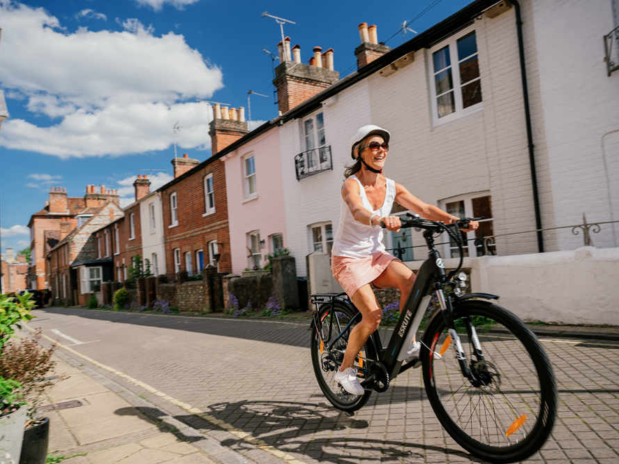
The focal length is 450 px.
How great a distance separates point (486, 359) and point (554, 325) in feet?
18.1

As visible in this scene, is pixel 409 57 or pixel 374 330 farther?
pixel 409 57

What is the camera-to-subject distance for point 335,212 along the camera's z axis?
1378 centimetres

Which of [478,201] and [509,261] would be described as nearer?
[509,261]

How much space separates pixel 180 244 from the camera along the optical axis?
24.3m

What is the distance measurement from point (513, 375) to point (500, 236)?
6.83m

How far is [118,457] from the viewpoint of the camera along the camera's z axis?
136 inches

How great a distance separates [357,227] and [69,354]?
8819mm

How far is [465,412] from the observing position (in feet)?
9.11

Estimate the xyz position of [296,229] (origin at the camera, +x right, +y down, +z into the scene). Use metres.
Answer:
(-0.43, -0.07, 15.52)

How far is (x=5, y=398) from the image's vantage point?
2.96 m

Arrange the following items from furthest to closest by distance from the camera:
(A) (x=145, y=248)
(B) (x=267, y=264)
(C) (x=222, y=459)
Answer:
(A) (x=145, y=248) > (B) (x=267, y=264) > (C) (x=222, y=459)

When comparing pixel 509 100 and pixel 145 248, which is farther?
pixel 145 248

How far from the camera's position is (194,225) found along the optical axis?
74.7 feet

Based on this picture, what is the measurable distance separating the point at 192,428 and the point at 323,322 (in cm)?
148

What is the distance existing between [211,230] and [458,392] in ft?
63.3

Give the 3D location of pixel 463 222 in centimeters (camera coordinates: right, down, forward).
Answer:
(102, -6, 294)

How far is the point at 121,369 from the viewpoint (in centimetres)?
741

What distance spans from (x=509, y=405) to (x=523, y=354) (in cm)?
32

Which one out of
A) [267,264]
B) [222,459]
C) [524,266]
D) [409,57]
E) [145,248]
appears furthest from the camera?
[145,248]

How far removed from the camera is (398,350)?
3.16m

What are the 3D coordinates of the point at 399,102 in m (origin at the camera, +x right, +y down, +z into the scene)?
(2.33, -3.36, 11.57)

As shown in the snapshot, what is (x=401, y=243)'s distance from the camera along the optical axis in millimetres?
11695
